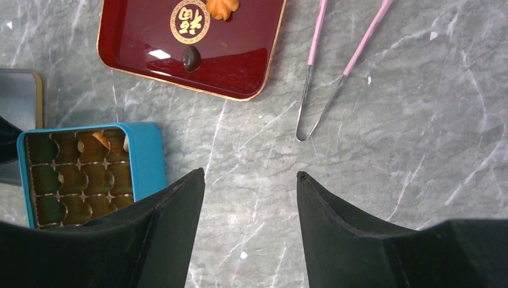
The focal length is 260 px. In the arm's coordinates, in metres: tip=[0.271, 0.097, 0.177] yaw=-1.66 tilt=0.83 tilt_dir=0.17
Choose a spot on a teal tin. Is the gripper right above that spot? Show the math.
Teal tin: pixel (144, 156)
Spot straight below the gripper: (293, 148)
Gap right in the image: about -0.178 m
Gap up in the image: about -0.011 m
Image right, in the arm's axes = (cos(yaw), sin(yaw)) = (cos(-1.66), sin(-1.66)) = (-0.089, -0.996)
Image up, in the arm's axes = (-sin(yaw), cos(yaw)) = (0.996, -0.089)
Move = gap right * image right + gap up * image up = -0.178 * (-0.089, -0.996) + (-0.011) * (0.996, -0.089) = (0.005, 0.178) m
Target = tip + move = (0.271, 0.097) + (0.005, 0.178) = (0.276, 0.275) m
Distance to move = sqrt(0.005^2 + 0.178^2) = 0.178 m
Lined up (within 0.02 m)? 0.178 >= 0.02, so no
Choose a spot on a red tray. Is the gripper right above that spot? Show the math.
Red tray: pixel (138, 42)
Spot straight below the gripper: (293, 148)
Gap right in the image: about -0.210 m
Gap up in the image: about 0.139 m
Image right, in the arm's axes = (cos(yaw), sin(yaw)) = (cos(-1.66), sin(-1.66)) = (-0.089, -0.996)
Image up, in the arm's axes = (-sin(yaw), cos(yaw)) = (0.996, -0.089)
Move = gap right * image right + gap up * image up = -0.210 * (-0.089, -0.996) + 0.139 * (0.996, -0.089) = (0.157, 0.197) m
Target = tip + move = (0.271, 0.097) + (0.157, 0.197) = (0.428, 0.294) m
Distance to move = sqrt(0.157^2 + 0.197^2) = 0.252 m
Lined up (within 0.02 m)? 0.252 >= 0.02, so no
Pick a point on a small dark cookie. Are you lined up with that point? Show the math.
Small dark cookie: pixel (192, 57)
Spot straight below the gripper: (293, 148)
Gap right in the image: about -0.123 m
Gap up in the image: about 0.110 m
Image right, in the arm's axes = (cos(yaw), sin(yaw)) = (cos(-1.66), sin(-1.66)) = (-0.089, -0.996)
Image up, in the arm's axes = (-sin(yaw), cos(yaw)) = (0.996, -0.089)
Move = gap right * image right + gap up * image up = -0.123 * (-0.089, -0.996) + 0.110 * (0.996, -0.089) = (0.121, 0.113) m
Target = tip + move = (0.271, 0.097) + (0.121, 0.113) = (0.392, 0.210) m
Distance to move = sqrt(0.121^2 + 0.113^2) = 0.166 m
Lined up (within 0.02 m)? 0.166 >= 0.02, so no
